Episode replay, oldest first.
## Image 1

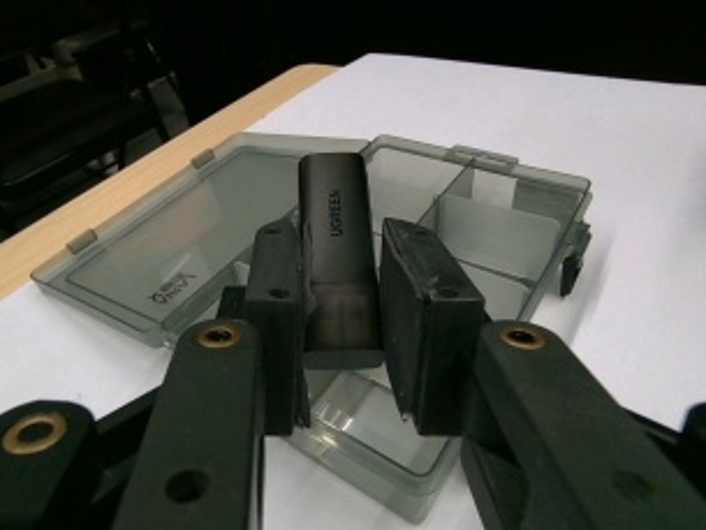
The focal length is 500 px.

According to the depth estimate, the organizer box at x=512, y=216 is 258 mm from the camera.
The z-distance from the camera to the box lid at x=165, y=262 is 296 mm.
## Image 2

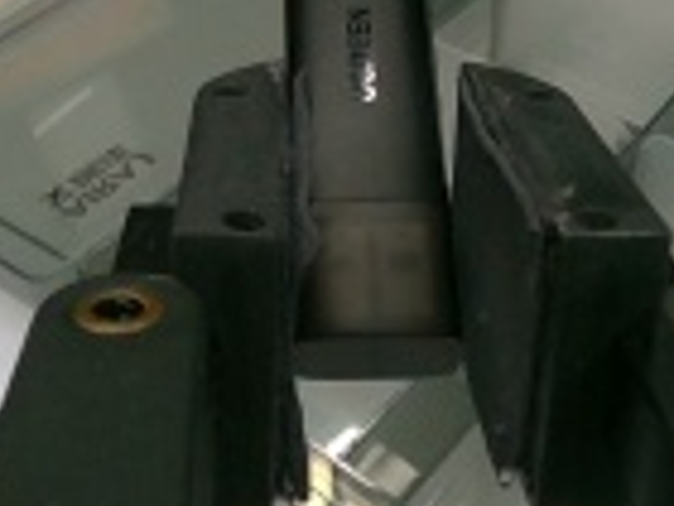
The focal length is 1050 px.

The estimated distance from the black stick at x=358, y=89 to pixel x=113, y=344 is 46 mm.
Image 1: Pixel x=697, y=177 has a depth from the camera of 348 mm.
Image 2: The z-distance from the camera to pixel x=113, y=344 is 70 mm.
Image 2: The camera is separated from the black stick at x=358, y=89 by 106 mm.
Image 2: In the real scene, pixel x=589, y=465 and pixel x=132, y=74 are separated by 226 mm, point to point.
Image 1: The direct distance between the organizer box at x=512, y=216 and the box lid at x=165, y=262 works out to 198 mm.
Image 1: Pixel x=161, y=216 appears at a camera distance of 335 mm.
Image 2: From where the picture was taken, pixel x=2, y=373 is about 231 mm away.
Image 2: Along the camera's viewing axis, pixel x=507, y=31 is 278 mm out.
